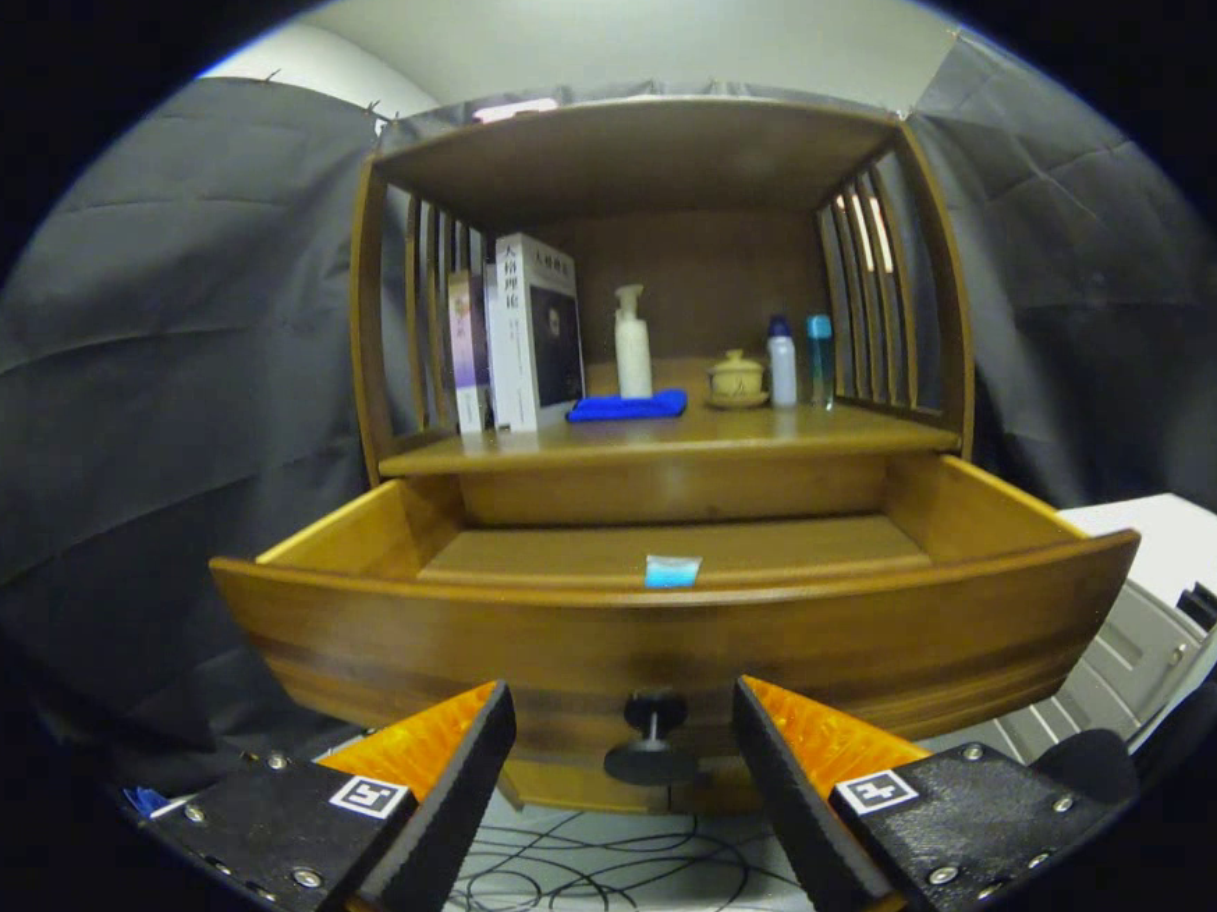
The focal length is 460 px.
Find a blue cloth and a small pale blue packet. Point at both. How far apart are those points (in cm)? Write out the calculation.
Blue cloth: pixel (628, 405), depth ~ 53.7 cm
Small pale blue packet: pixel (673, 571), depth ~ 36.8 cm
Gap in the image plane ~ 19.7 cm
Depth gap = 53.7 - 36.8 = 16.9 cm
Total distance = sqrt(gap in the image plane**2 + depth gap**2) = sqrt(19.7**2 + 16.9**2) = 26.0 cm
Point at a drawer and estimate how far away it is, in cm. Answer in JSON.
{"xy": [677, 643], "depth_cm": 16.2}
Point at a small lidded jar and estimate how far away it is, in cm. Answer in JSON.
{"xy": [735, 379], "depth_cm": 52.9}
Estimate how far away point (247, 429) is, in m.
0.682
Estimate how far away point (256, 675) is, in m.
0.707
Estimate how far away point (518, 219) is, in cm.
56.0
